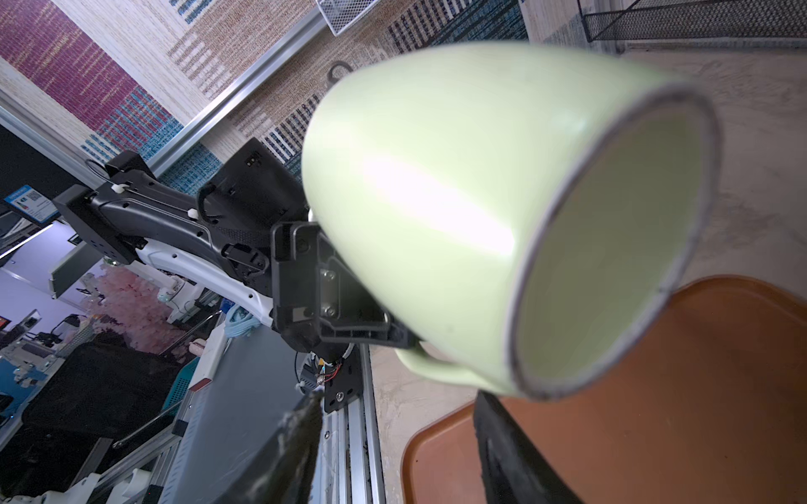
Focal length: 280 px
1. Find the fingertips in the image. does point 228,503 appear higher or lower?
Point 228,503 is lower in the image.
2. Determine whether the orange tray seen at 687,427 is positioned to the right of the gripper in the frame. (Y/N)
Y.
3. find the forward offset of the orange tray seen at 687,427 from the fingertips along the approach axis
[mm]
74 mm.
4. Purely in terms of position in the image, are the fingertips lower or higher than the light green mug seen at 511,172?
The fingertips are lower in the image.
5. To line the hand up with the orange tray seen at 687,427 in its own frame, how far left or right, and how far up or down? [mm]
Go 227 mm to the right and 128 mm down.
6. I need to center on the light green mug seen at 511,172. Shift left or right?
Hmm, right.
